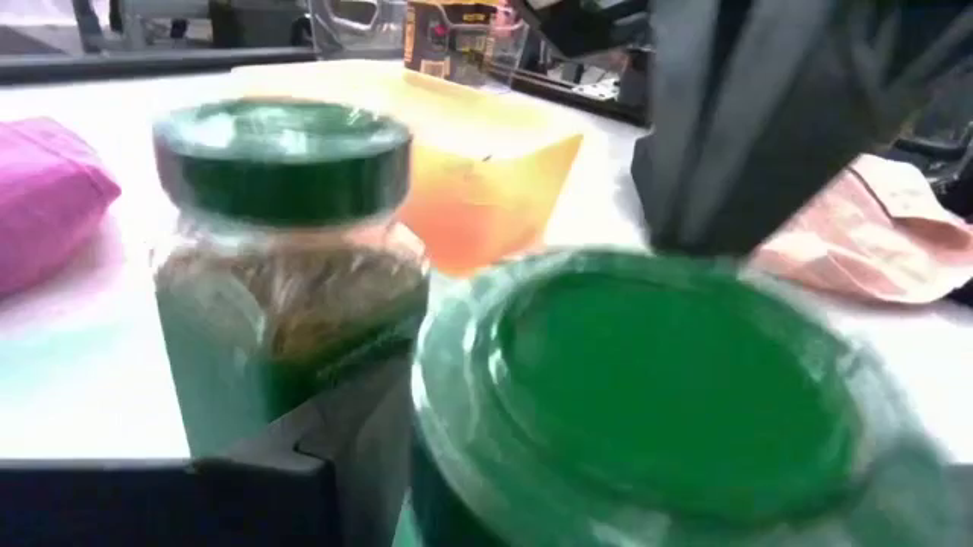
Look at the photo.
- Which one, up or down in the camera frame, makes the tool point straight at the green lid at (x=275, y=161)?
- It's up.
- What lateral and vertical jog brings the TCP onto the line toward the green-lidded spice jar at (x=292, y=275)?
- Shift it 4.1cm left and 2.9cm up.
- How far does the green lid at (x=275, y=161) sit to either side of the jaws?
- Just about 4.1cm left.
